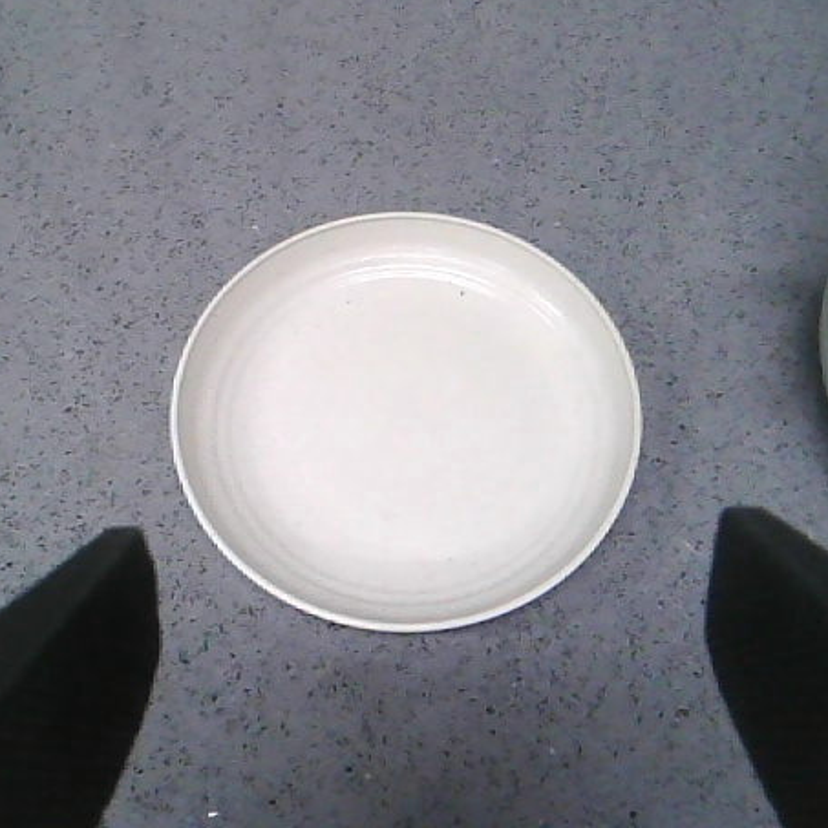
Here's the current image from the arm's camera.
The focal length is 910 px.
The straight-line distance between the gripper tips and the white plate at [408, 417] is 27.8 centimeters.
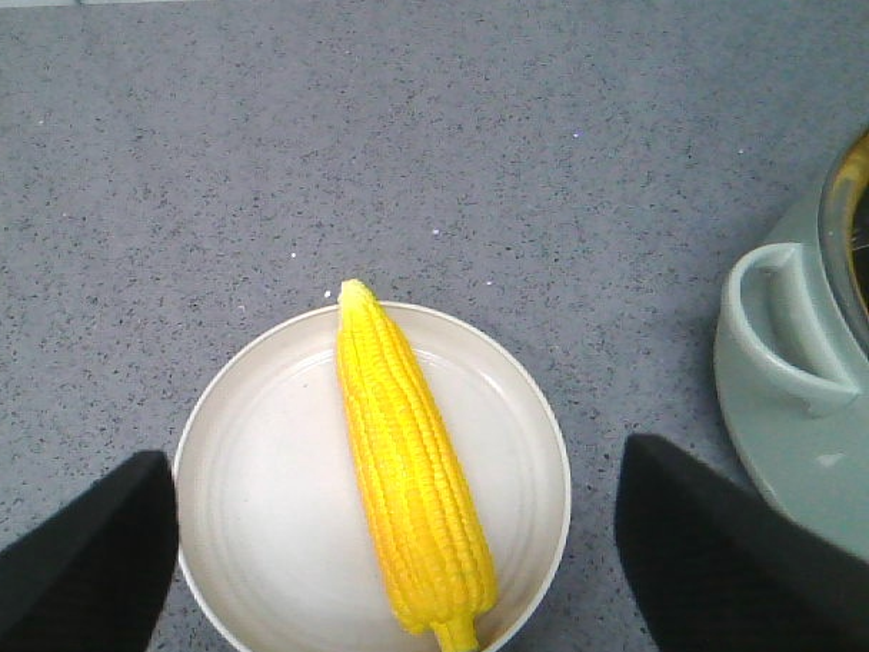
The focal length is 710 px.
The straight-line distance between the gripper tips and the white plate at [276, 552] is 25.3 centimeters.
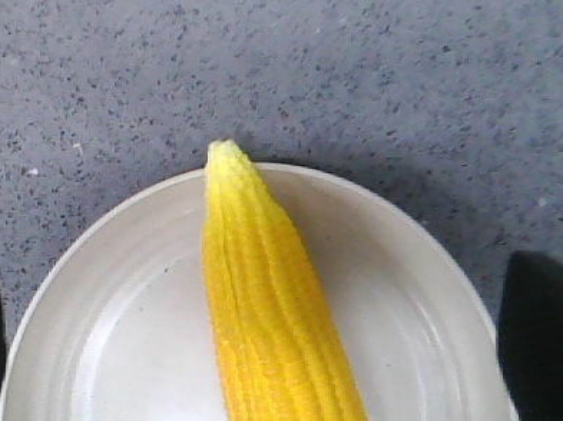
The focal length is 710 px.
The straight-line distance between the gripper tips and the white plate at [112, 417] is 19.9 centimeters.
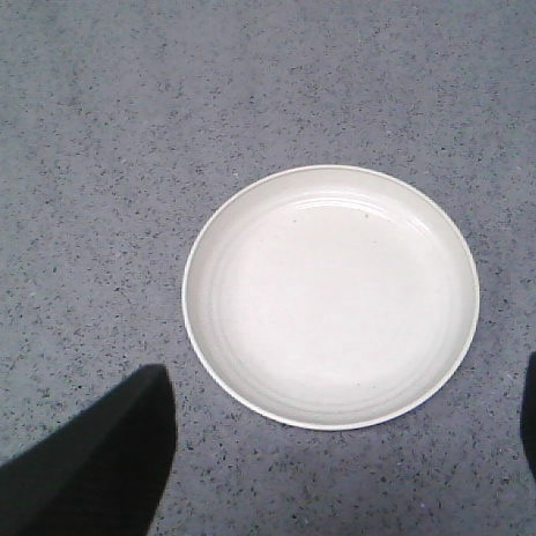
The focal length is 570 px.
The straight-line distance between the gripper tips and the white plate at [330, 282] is 28.3 centimeters.
